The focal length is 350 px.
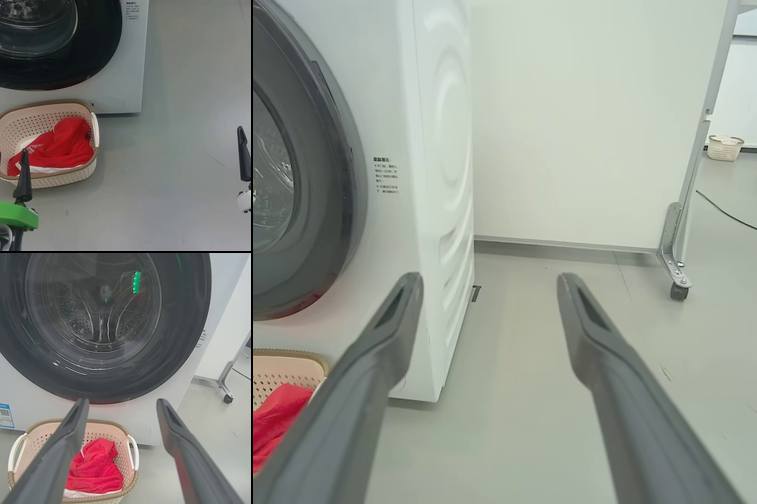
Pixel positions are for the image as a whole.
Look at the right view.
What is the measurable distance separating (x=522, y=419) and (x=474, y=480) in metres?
0.132

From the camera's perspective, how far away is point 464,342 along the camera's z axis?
73.9cm

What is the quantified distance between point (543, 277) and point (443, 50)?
0.672 meters

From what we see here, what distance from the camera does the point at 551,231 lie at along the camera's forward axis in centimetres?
101.0

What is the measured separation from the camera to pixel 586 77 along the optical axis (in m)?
0.827

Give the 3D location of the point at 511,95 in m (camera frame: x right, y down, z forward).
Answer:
(0.013, -0.373, 0.860)

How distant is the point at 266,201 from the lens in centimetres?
45.6

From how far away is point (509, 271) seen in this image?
3.419 ft

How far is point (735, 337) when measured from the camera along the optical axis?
2.557 ft

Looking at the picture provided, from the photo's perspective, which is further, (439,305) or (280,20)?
(439,305)

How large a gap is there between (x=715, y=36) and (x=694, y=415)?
0.757 meters

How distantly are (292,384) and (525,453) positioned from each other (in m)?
0.380

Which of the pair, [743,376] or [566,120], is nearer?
[743,376]

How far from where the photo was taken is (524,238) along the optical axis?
1.026 meters

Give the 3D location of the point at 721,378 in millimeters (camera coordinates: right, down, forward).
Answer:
(413, 244, 667)

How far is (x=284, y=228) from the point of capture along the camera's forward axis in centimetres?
44.3

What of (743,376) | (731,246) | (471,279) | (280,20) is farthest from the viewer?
(731,246)
